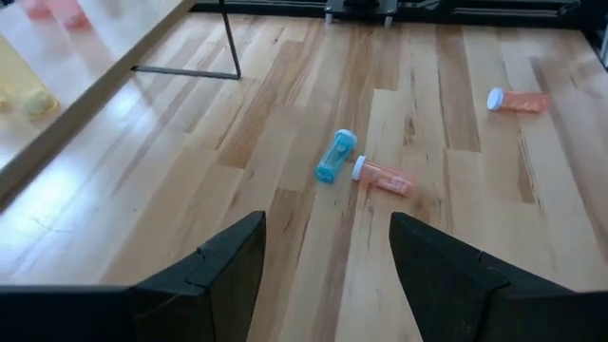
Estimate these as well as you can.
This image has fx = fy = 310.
> Test item: indicate whether the pink bottle seen at 381,176 is located left or right of the gripper.
right
> Test item: indicate whether the blue bottle seen at 340,148 is located left or right of the gripper.
right
> Test item: indicate whether the yellow bottle seen at 26,94 is located left or right of the gripper.
left
> Compute the distance along the gripper's forward axis from the finger tips to the blue bottle seen at 340,148.
0.243 m
> How much does the wrist need to advance for the fingertips to be even with the pink bottle seen at 381,176?
0.205 m
